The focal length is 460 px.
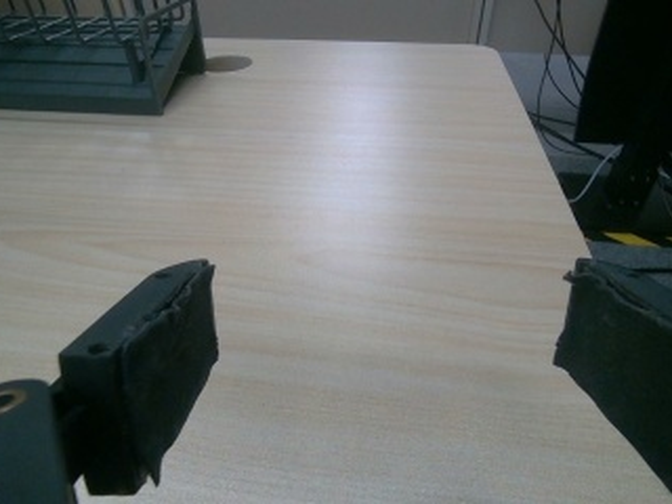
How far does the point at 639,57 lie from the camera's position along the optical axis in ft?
3.809

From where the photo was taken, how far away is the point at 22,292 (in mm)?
189

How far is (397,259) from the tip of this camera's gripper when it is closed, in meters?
0.091

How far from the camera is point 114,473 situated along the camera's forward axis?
67 mm

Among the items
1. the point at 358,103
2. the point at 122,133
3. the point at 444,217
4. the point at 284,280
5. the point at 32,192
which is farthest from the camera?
the point at 358,103

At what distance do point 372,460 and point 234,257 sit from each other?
109 millimetres

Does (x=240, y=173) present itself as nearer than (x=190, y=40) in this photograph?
Yes

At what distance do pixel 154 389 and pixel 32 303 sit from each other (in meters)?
0.146

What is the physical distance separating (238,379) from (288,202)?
10.8 cm

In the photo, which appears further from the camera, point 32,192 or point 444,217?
point 32,192

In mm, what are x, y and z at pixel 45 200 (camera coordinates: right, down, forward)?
(-153, -27, 243)

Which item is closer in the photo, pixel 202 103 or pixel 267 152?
pixel 267 152

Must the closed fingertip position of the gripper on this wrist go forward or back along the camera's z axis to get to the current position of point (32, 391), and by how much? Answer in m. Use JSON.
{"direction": "back", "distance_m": 0.052}

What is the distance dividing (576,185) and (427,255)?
1.382 metres

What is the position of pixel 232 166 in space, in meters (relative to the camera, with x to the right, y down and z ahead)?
(-0.061, -0.050, 0.269)

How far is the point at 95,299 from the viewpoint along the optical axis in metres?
0.186

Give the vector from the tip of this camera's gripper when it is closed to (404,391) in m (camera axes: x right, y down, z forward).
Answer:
(0.011, 0.039, 0.038)

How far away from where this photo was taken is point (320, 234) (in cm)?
21.7

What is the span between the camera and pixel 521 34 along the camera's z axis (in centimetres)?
146.2

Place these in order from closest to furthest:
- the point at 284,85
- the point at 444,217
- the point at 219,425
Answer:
the point at 219,425
the point at 444,217
the point at 284,85

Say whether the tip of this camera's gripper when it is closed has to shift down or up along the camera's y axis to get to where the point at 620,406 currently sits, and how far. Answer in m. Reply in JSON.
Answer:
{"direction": "down", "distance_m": 0.021}

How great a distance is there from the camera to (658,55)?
1142 millimetres

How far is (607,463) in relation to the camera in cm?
12.9

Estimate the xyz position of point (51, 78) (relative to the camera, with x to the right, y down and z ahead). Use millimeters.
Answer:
(-208, -127, 337)

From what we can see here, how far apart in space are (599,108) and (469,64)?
1.096 metres

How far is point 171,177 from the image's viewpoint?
0.259 metres

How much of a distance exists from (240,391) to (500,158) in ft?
0.675
